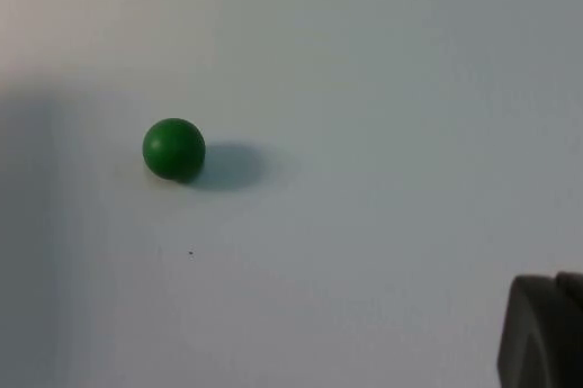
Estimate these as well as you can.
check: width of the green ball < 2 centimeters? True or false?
false
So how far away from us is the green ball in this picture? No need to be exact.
45 centimeters
